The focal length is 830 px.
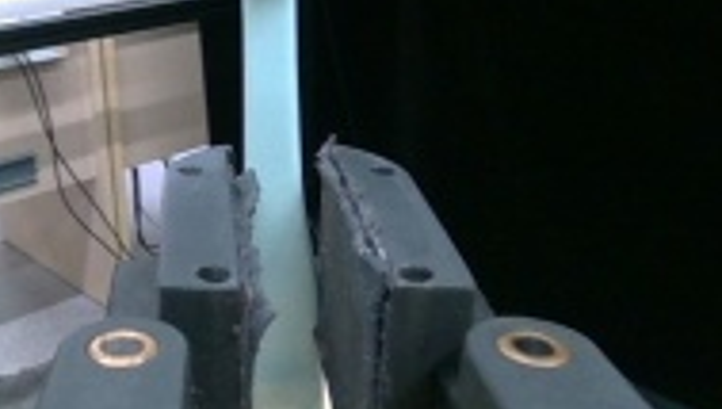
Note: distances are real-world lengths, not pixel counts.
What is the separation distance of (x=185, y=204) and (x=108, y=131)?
1598 mm

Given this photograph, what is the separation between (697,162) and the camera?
3.740 ft

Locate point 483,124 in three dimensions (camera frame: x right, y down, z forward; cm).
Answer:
(18.4, -12.8, 136.9)

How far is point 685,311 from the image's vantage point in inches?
47.24

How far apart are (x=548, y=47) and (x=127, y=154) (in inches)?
33.59

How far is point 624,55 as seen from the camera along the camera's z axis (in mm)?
1171

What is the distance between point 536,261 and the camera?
1.36 meters

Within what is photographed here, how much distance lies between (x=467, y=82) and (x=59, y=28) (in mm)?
647

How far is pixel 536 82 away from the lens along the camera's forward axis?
1.28 metres

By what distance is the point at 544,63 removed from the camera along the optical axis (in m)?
1.26

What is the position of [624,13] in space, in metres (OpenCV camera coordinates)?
(0.333, -0.250, 1.156)

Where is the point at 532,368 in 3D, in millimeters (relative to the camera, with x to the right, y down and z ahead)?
(14, 14, 74)

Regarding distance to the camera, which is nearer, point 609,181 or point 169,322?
point 169,322

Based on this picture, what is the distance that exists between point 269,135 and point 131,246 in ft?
5.57

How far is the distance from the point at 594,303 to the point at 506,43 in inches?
15.85

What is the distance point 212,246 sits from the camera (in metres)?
0.08

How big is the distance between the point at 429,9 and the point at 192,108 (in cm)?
60.3

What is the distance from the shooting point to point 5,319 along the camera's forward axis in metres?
1.65

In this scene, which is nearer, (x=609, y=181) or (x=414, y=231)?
(x=414, y=231)

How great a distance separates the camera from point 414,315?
80 mm
